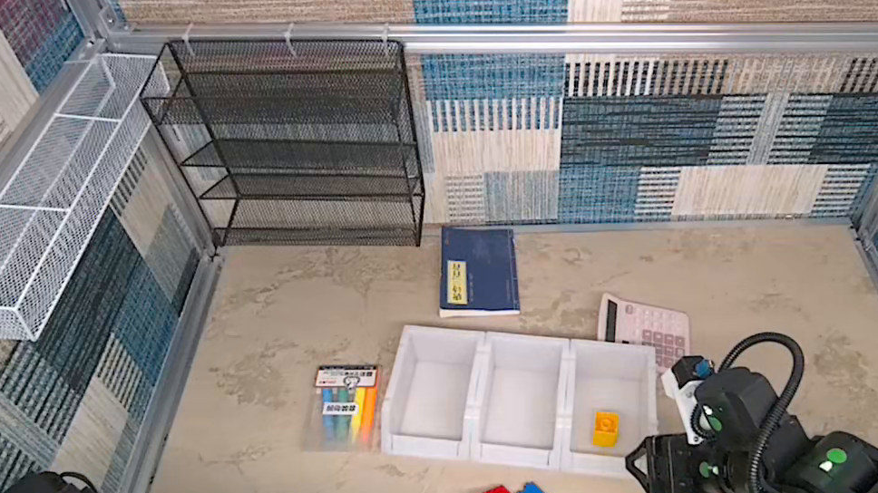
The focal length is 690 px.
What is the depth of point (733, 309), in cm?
111.6
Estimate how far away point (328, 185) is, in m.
1.182
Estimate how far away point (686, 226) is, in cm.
125.5
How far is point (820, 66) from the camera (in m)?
1.031
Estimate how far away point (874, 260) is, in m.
1.236
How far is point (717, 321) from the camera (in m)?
1.103
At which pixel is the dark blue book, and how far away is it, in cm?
(479, 265), 116.7 cm
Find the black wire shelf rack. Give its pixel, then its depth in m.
(280, 142), 1.113 m
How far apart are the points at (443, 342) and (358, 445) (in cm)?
18.6
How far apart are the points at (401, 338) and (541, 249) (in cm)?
33.0
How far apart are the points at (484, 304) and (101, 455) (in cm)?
58.7
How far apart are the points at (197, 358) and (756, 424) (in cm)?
84.9
